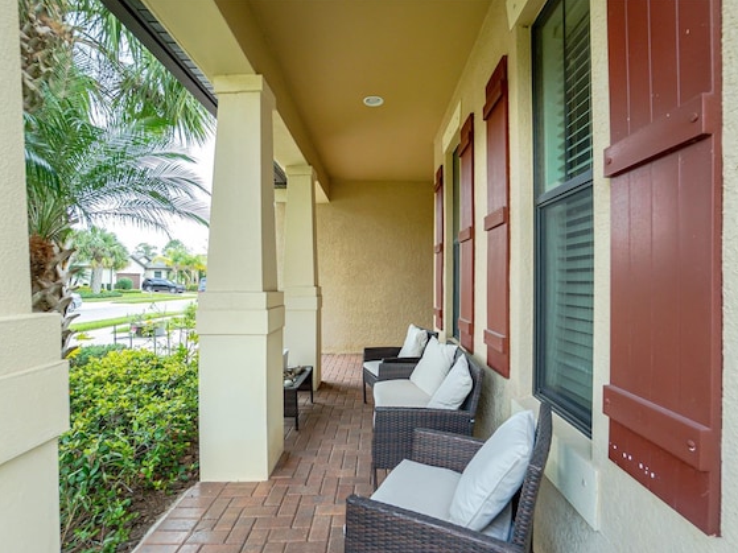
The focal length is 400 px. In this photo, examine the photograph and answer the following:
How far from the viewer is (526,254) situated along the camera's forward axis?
204 centimetres

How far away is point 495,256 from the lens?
7.70 ft

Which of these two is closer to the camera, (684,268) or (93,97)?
(684,268)

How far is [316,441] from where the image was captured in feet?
11.0

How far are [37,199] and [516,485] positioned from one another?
385cm

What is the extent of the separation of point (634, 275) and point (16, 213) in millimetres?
1483

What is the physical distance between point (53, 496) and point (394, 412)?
1.71 m

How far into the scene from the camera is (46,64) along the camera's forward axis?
10.2ft

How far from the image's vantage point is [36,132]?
3111mm

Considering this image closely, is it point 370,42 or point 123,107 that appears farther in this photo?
point 123,107

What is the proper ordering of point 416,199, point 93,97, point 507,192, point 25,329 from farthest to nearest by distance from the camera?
point 416,199 > point 93,97 > point 507,192 > point 25,329

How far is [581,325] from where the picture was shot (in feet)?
5.36

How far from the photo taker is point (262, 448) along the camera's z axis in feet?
8.79

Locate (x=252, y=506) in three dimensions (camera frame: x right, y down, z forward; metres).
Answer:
(-0.69, 1.36, 2.39)

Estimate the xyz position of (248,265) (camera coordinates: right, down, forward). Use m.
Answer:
(-0.80, -0.07, 2.68)

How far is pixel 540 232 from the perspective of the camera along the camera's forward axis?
6.65 ft

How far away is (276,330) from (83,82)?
268 cm

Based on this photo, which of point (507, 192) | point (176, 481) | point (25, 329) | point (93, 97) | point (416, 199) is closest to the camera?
point (25, 329)

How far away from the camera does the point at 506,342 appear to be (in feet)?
7.16

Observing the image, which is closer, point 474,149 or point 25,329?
point 25,329

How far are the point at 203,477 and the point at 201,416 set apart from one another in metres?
0.40

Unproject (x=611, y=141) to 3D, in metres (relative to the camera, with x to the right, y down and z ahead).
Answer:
(0.75, -0.42, 1.23)

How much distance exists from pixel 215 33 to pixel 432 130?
2.87 m
